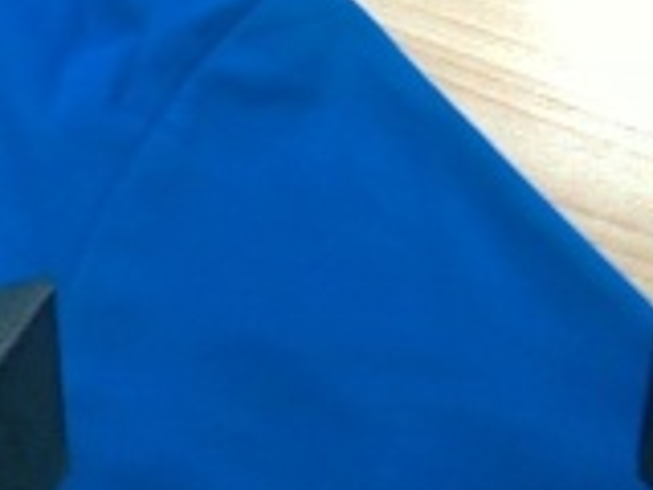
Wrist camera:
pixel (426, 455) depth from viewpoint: 123 mm
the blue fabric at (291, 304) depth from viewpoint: 134 mm
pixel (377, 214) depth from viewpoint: 144 mm
